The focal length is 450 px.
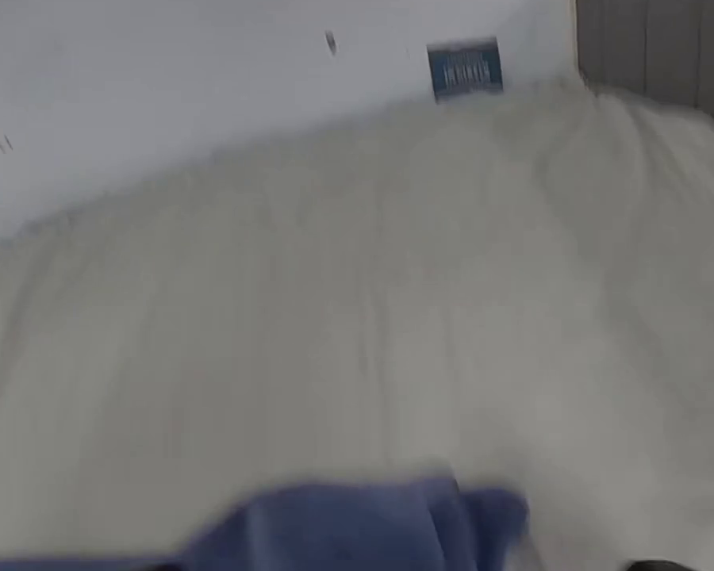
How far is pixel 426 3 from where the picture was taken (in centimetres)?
96.0

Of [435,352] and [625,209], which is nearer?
[435,352]

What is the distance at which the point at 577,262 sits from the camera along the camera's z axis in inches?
14.24

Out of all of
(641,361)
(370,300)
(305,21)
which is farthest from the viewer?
(305,21)

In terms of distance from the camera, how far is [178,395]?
35.1 cm

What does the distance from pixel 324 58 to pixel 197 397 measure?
0.94 meters

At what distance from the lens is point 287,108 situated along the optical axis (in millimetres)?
1092

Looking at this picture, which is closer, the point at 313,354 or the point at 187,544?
the point at 187,544

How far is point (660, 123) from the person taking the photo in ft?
1.80

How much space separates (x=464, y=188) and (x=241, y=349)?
315 mm

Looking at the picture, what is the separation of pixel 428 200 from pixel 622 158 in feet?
0.85

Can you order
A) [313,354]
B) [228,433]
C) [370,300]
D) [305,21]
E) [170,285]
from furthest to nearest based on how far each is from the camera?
1. [305,21]
2. [170,285]
3. [370,300]
4. [313,354]
5. [228,433]

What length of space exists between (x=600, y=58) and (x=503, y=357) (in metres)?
0.84

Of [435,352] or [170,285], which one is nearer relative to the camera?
[435,352]

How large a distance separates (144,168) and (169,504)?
1.10 metres

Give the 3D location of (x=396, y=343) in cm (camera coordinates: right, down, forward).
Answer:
(3.0, 4.4, 33.8)

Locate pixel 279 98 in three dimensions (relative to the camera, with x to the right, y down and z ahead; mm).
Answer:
(-200, -472, 1080)

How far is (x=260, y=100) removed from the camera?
107.8cm

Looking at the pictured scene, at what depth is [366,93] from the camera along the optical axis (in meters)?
1.08

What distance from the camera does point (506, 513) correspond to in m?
0.20

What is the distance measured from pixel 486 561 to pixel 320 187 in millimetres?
532

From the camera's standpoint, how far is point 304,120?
1.11 meters

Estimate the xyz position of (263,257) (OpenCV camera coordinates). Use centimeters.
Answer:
(-10.3, -3.3, 49.6)
